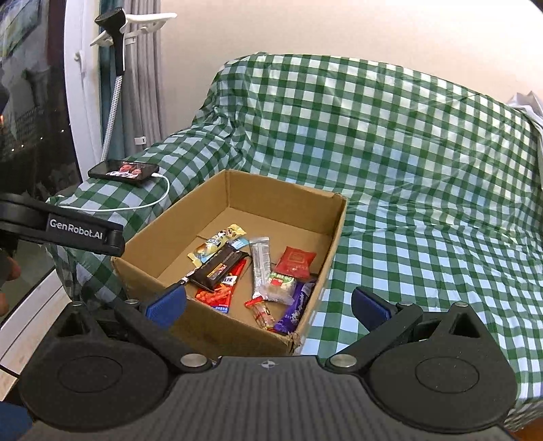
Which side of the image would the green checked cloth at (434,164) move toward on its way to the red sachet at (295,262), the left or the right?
left

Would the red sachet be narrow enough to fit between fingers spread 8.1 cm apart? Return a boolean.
true

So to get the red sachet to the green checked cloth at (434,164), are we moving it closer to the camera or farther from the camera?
farther

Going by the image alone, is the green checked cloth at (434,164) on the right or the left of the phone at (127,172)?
right

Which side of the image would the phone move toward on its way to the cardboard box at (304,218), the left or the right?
right

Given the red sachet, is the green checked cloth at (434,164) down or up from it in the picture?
up

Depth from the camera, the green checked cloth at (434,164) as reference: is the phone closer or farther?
closer

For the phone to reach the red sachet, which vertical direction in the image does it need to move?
down

